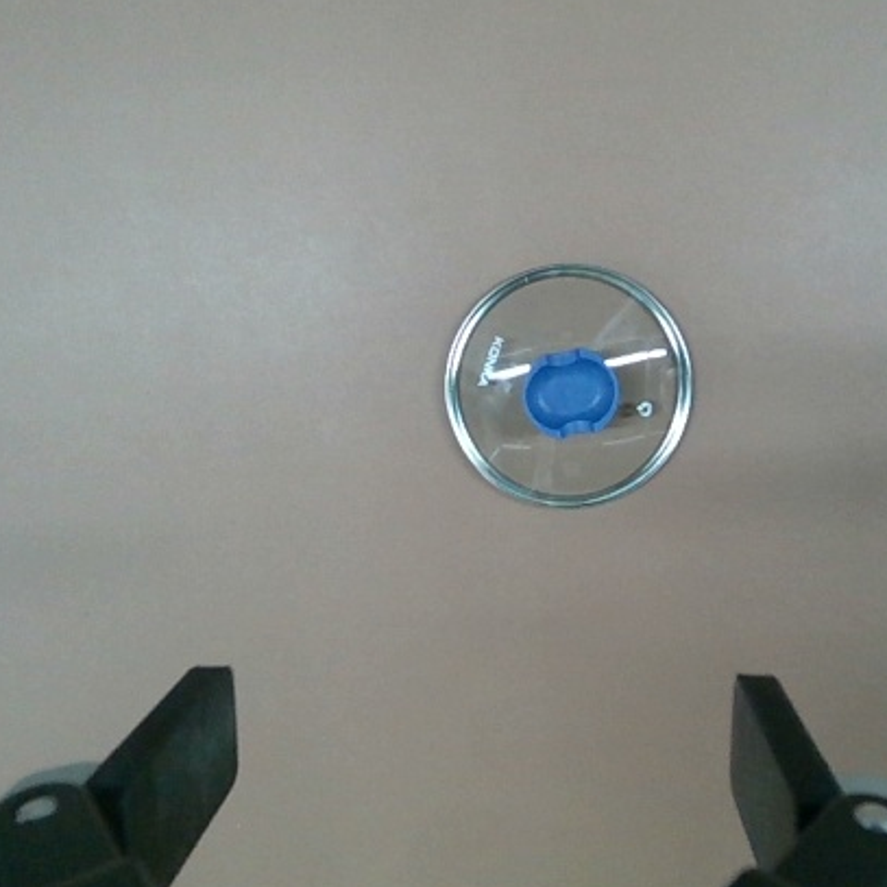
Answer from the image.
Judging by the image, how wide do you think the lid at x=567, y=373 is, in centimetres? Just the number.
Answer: 17.4
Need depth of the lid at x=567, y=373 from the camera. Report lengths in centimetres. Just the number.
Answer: 55.0
